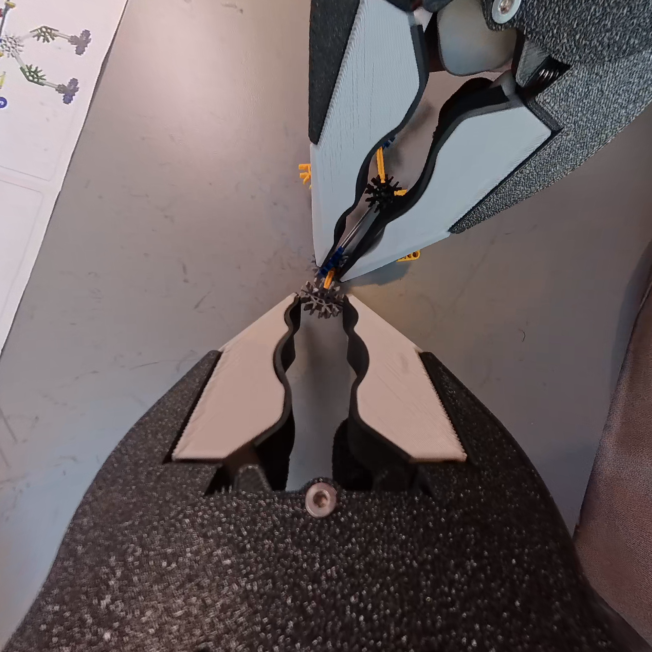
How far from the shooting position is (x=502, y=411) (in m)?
0.17

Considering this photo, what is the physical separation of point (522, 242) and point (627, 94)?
4.67 inches

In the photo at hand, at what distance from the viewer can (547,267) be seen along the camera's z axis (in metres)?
0.18

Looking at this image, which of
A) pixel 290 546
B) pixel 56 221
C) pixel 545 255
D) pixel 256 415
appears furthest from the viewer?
pixel 545 255

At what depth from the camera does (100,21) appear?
0.537 feet

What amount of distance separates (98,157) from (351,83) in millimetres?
162

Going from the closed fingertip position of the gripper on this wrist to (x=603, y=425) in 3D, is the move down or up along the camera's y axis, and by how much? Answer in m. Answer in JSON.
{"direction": "down", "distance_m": 0.078}

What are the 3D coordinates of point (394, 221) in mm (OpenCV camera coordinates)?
(29, -44, 115)

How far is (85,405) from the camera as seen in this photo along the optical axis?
15.4 centimetres

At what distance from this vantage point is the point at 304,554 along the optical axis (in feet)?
0.15

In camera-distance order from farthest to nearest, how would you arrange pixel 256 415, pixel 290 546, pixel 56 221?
1. pixel 56 221
2. pixel 256 415
3. pixel 290 546

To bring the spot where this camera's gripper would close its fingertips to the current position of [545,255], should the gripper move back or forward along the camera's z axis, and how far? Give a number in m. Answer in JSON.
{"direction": "forward", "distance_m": 0.026}

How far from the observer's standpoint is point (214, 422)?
71mm

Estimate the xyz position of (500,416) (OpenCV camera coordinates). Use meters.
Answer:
(0.109, 0.057, 0.172)

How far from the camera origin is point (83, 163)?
6.28 inches

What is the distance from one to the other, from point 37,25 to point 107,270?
0.15m

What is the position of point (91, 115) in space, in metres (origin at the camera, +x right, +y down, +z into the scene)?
(-0.138, -0.124, 0.161)

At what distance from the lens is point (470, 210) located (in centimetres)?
10.3

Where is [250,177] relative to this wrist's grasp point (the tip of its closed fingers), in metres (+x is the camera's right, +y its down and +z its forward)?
(-0.046, -0.077, 0.015)

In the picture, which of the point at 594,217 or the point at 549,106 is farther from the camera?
the point at 594,217

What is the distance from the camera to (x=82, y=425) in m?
0.15

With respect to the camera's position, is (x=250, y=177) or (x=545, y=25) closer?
(x=545, y=25)

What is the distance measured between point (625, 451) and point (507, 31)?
0.22 m

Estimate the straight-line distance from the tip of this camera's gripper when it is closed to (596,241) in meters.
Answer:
0.19

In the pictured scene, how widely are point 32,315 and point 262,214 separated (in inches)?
5.56

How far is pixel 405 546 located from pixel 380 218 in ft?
0.38

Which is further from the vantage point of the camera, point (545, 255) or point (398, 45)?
point (545, 255)
